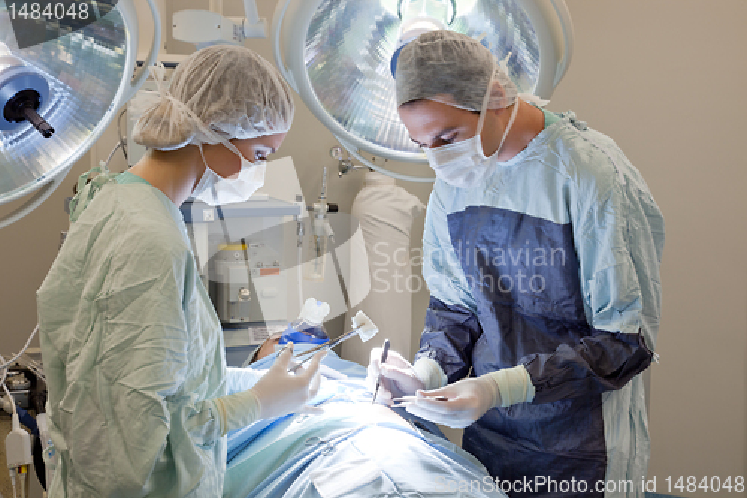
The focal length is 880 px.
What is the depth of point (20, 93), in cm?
117.3
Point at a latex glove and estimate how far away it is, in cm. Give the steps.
Pixel: (472, 397)
Endpoints: (410, 412), (531, 382)
Size in the image = √((531 - 410)² + (412 - 382)²) = 125 px
True size ≈ 22.7 cm
Depth = focal length · true size / size in the image = 880 · 22.7 / 125 = 159.8 cm
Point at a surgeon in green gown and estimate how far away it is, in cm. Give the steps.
Pixel: (159, 298)
Endpoints: (118, 495), (212, 47)
Size in the image = √((212 - 118)² + (495 - 47)²) = 458 px
True size ≈ 70.2 cm
Depth = focal length · true size / size in the image = 880 · 70.2 / 458 = 134.9 cm
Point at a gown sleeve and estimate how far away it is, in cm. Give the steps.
Pixel: (610, 287)
Endpoints: (589, 392), (634, 168)
Size in the image = √((634 - 589)² + (392 - 168)²) = 228 px
True size ≈ 40.8 cm
Depth = focal length · true size / size in the image = 880 · 40.8 / 228 = 157.5 cm
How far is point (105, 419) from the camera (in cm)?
129.9
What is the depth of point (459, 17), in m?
1.310
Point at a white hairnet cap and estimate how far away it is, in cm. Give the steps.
Pixel: (217, 100)
Endpoints: (138, 120), (287, 84)
Size in the image = √((287 - 138)² + (120 - 84)²) = 153 px
True size ≈ 25.2 cm
Depth = focal length · true size / size in the image = 880 · 25.2 / 153 = 144.9 cm
